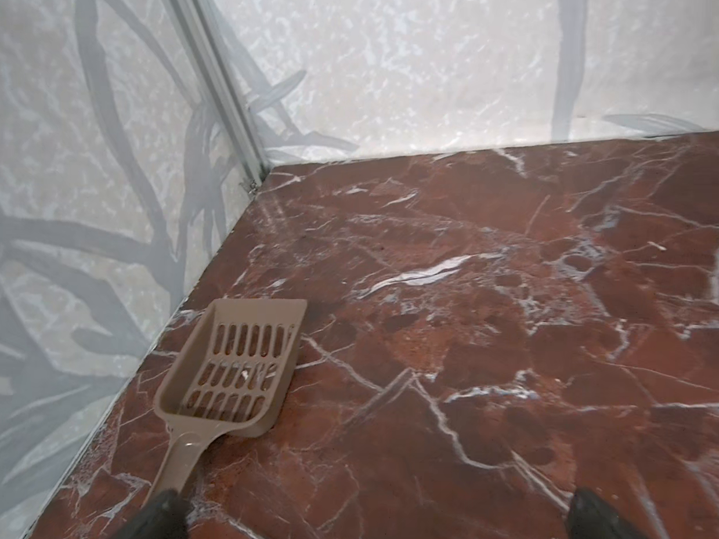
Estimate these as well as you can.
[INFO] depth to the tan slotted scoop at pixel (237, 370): 29.0 cm
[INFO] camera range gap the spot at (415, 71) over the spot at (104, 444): 16.8 cm
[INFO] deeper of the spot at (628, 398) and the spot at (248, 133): the spot at (248, 133)
